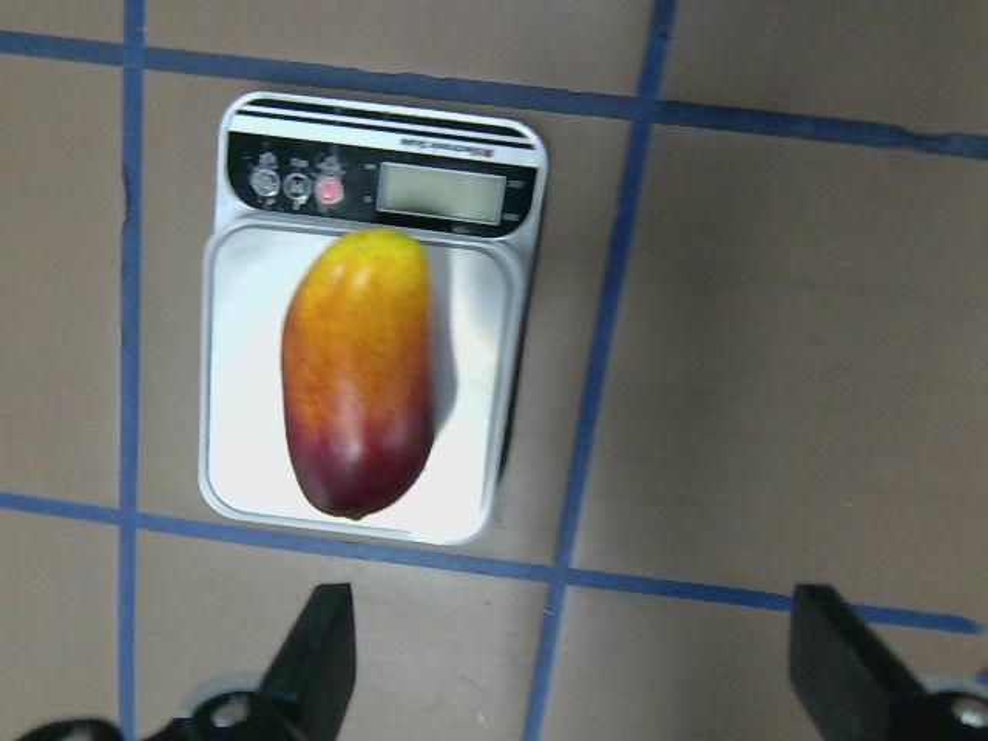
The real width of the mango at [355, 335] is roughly 5.7cm.
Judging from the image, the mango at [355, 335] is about 11.4cm long.
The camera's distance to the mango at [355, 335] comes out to 27.3cm.
